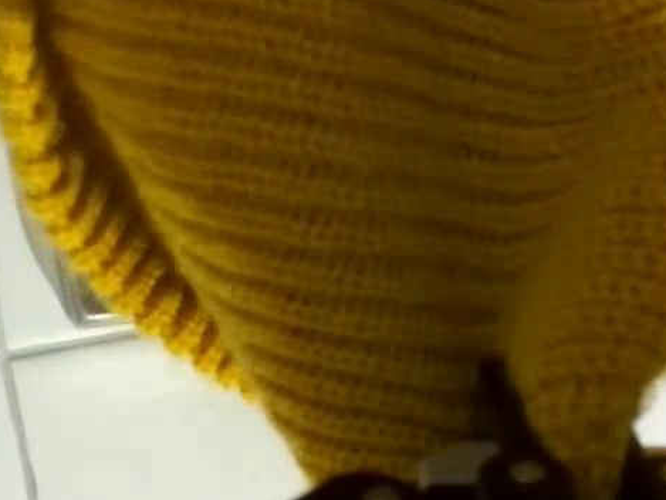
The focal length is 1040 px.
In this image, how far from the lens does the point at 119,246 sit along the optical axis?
0.17m

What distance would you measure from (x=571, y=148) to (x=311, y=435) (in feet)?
0.19

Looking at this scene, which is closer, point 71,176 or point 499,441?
point 499,441

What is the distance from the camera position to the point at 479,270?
15.3cm

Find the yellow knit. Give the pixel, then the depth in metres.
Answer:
(399, 127), 0.154 metres

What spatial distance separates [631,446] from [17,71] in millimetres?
107

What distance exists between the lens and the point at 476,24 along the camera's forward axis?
0.501 ft

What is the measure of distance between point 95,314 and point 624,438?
0.20m

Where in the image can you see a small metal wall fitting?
(71, 297)

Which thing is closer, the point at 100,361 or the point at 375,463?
the point at 375,463

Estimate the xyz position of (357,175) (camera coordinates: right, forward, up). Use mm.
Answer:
(4, 154, 11)

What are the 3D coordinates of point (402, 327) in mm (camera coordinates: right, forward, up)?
(10, 153, -12)

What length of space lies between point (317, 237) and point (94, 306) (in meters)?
0.16

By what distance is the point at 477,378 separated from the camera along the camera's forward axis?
151 millimetres

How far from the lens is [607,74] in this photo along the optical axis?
0.487 feet

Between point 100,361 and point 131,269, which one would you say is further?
point 100,361

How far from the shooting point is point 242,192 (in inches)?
6.15

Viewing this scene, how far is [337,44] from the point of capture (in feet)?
0.50

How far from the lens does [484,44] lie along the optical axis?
0.501 ft
